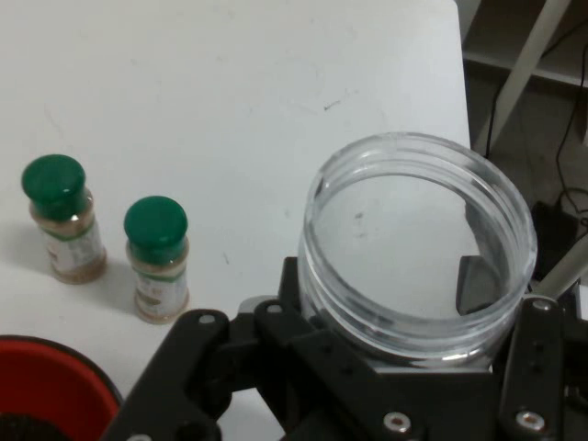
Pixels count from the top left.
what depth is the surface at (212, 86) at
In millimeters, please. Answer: 557 mm
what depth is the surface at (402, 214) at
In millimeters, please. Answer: 185 mm
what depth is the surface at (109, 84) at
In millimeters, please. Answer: 539 mm
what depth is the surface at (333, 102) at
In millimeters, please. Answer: 567 mm
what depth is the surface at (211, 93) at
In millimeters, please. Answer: 551 mm
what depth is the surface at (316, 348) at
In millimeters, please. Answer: 115 mm
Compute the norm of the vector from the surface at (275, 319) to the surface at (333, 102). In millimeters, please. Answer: 455 mm
